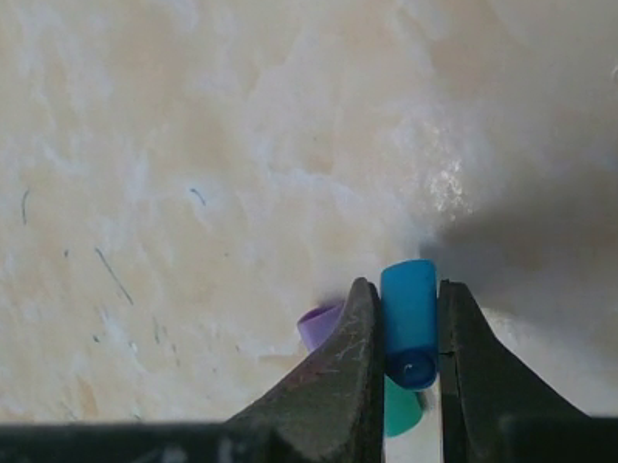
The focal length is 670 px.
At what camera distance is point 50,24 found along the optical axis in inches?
9.04

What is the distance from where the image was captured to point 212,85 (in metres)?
0.186

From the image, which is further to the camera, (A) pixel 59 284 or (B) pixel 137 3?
(A) pixel 59 284

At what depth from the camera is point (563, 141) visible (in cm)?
12.2

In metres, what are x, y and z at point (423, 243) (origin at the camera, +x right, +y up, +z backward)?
(0.027, -0.003, -0.154)

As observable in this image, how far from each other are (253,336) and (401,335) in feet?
0.301

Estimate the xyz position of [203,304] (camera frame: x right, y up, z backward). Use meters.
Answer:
(-0.032, -0.023, -0.223)

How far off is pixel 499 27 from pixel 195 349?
15.4 centimetres

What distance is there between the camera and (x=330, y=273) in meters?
0.179

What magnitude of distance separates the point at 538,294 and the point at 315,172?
0.209 ft

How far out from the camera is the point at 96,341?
28.2 cm

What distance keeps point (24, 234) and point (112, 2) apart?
12.5cm

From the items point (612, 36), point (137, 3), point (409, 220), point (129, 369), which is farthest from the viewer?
point (129, 369)

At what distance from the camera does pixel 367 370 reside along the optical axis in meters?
0.096

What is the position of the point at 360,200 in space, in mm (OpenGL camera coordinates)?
(13, 8, -163)

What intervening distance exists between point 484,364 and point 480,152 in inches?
2.23

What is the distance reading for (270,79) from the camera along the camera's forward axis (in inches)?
6.72

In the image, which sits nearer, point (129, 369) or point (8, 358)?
point (129, 369)

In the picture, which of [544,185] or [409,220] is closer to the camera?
[544,185]

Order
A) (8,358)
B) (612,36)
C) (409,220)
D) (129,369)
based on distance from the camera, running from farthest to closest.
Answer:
1. (8,358)
2. (129,369)
3. (409,220)
4. (612,36)

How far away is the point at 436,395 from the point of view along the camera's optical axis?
168 millimetres

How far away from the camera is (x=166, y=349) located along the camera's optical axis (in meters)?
0.248

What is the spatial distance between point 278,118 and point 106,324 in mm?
135
